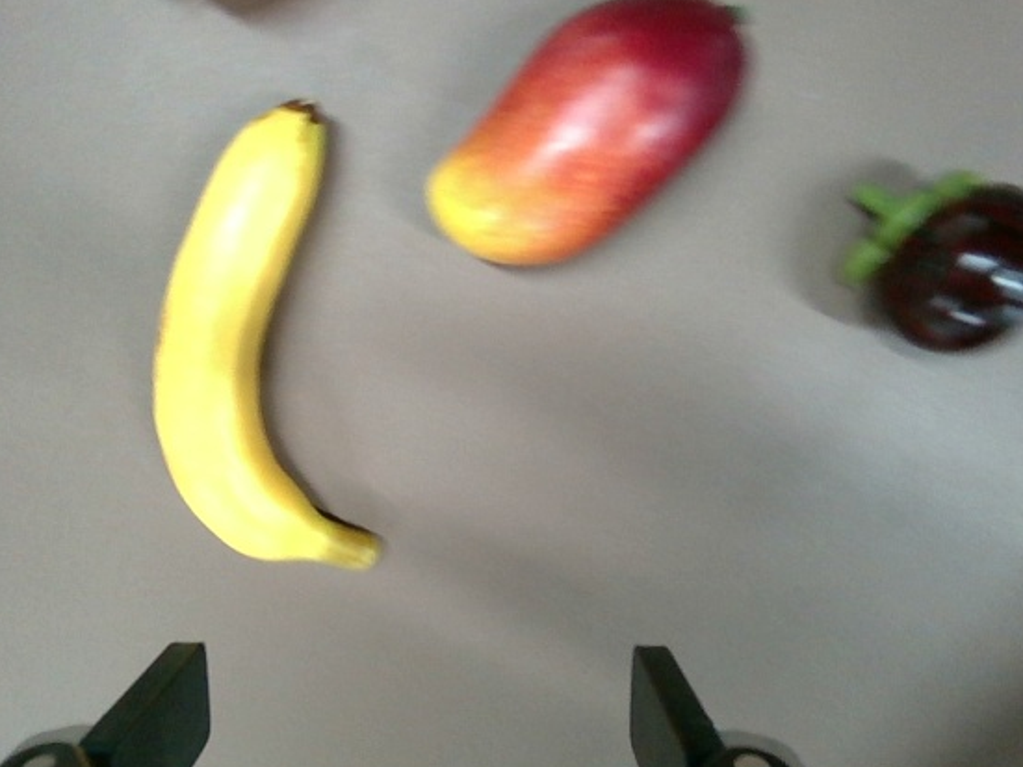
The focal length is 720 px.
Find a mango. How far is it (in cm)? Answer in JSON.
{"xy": [589, 129], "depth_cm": 23.6}
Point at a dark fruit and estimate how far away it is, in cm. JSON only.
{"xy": [962, 273], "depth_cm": 24.6}
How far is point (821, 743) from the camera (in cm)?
34.4
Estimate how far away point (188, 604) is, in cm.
34.3
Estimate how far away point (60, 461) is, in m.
0.33
